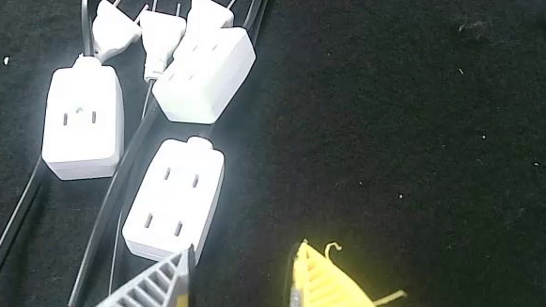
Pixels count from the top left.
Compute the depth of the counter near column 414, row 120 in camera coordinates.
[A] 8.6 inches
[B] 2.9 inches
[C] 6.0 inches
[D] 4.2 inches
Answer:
A
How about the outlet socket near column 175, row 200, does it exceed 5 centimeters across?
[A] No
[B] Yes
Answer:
A
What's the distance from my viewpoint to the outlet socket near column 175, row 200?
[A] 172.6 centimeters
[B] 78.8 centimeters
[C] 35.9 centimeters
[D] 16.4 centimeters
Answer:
D
